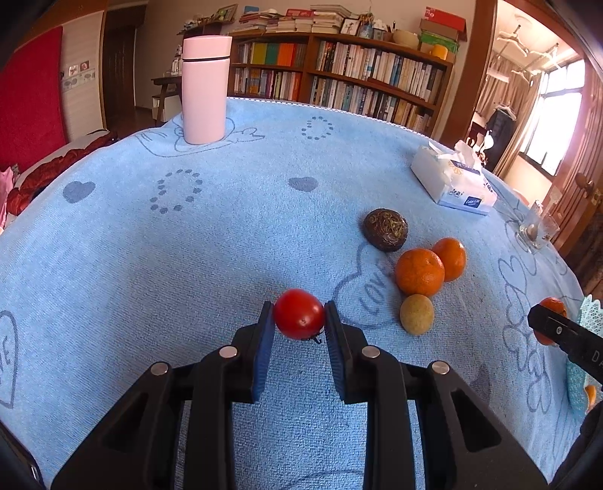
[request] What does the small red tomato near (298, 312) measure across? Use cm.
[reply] About 2.5 cm
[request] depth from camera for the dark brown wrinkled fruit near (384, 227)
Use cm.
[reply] About 18.0 cm
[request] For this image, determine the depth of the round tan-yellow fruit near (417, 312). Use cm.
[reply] About 13.3 cm
